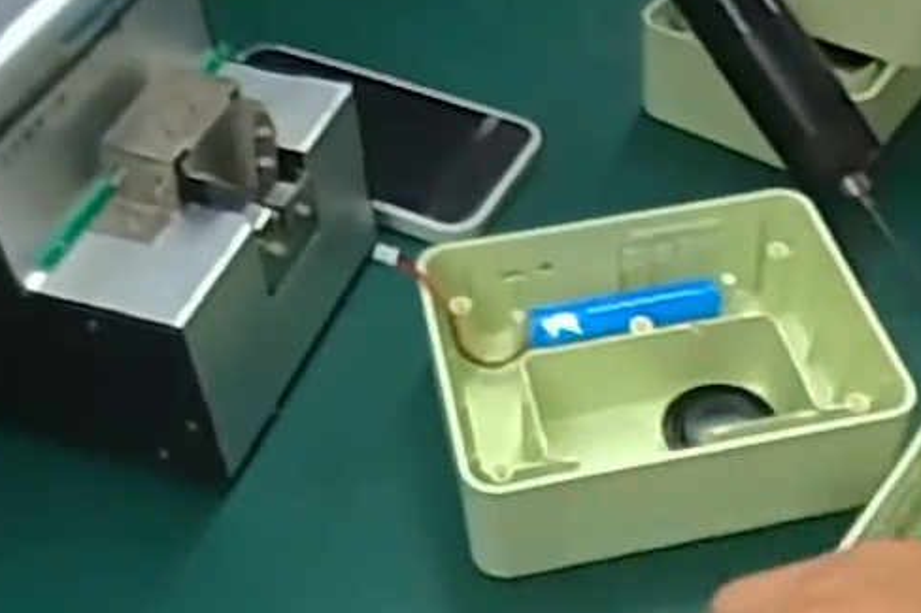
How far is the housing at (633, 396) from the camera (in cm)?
42.8
